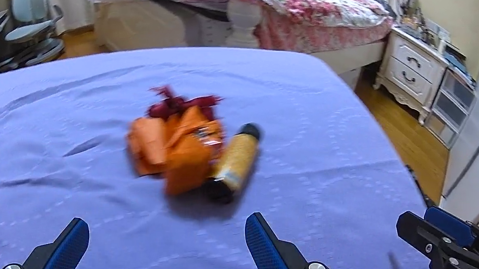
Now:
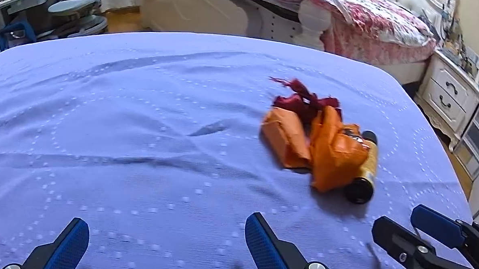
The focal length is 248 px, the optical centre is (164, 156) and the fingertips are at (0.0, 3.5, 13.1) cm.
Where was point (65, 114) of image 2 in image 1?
out of view
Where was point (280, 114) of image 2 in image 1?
[140, 124]
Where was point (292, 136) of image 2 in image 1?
[148, 143]
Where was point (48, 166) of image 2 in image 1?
out of view
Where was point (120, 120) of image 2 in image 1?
[16, 149]
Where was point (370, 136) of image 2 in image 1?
[250, 128]
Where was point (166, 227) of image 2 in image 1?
[30, 234]
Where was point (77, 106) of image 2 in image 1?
out of view
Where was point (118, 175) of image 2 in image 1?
[7, 195]
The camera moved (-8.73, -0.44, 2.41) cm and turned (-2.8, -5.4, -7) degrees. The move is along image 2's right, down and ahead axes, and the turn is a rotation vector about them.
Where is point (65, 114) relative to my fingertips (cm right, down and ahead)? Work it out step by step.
Same point in image 1: out of view, so can't triangulate
Estimated depth ≈ 22.0 cm
Right of the camera ≈ -9.3 cm
Down from the camera ≈ -3.9 cm
Offset = (right, down, depth) - fingertips = (-9.3, -3.9, 22.0) - (0.0, 3.5, 13.1) = (-9.3, -7.4, 8.9) cm
If I closed now, would that point be between the fingertips? no
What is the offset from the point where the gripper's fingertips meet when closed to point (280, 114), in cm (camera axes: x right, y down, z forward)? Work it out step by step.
Same point in image 1: (140, 124)
Lens distortion: too large to triangulate
Estimated depth ≈ 17.6 cm
Right of the camera ≈ 9.0 cm
Down from the camera ≈ -3.2 cm
Offset = (right, down, depth) - fingertips = (9.0, -3.2, 17.6) - (0.0, 3.5, 13.1) = (9.0, -6.7, 4.5) cm
If I closed now, would that point be between the fingertips? no
